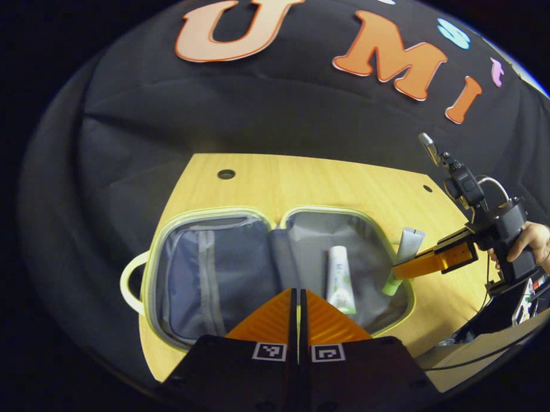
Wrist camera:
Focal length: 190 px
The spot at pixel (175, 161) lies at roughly 64.3 centimeters from the camera.
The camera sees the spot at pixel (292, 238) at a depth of 41.9 centimeters.
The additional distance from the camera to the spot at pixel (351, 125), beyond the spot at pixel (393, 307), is 30.4 centimeters.
